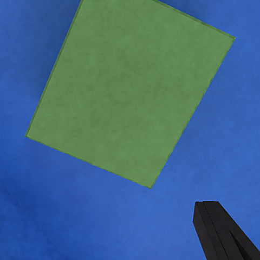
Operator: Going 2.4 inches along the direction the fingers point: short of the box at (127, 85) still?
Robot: Nope.
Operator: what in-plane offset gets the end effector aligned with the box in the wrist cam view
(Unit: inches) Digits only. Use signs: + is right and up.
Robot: (0.8, 1.0)
